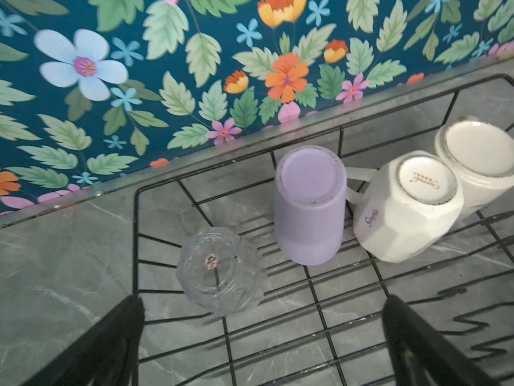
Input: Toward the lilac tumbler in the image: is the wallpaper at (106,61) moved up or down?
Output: Down
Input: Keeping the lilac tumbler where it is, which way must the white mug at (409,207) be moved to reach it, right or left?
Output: Left
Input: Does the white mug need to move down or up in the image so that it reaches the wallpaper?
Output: Up
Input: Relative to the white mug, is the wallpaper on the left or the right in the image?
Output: Left
